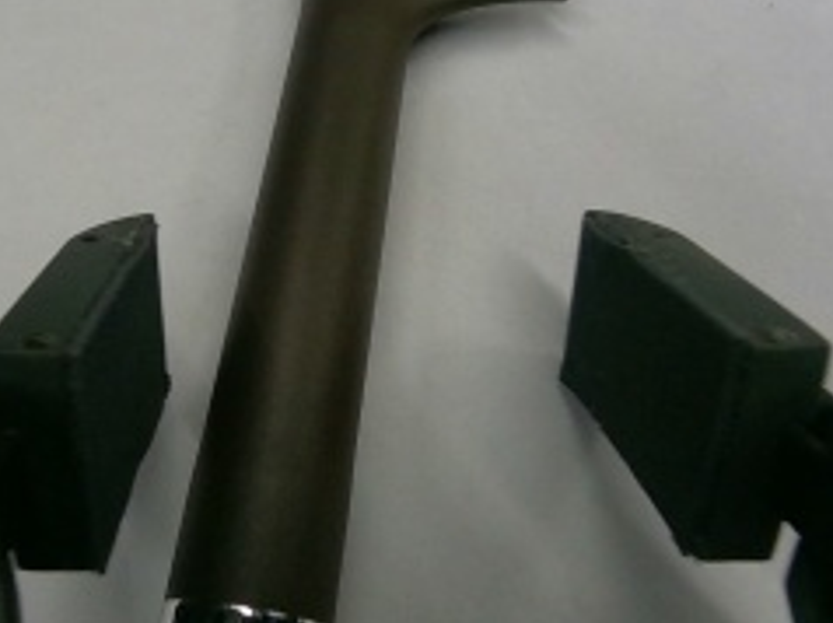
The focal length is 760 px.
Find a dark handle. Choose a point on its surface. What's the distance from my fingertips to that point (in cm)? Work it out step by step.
Where the fingertips would meet: at (373, 330), depth ≈ 11.2 cm
Dark handle: at (260, 544), depth ≈ 7.9 cm
Ahead = object depth - fingertip depth = 7.9 - 11.2 = -3.3 cm
Right of the fingertips ≈ -1.4 cm
Down from the fingertips ≈ 2.0 cm
Straight-line distance = √(ahead² + right² + down²) = √((-3.3)² + (-1.4)² + 2.0²) = 4.1 cm
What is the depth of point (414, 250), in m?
0.12
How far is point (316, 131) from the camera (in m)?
0.11
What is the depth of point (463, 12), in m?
0.13
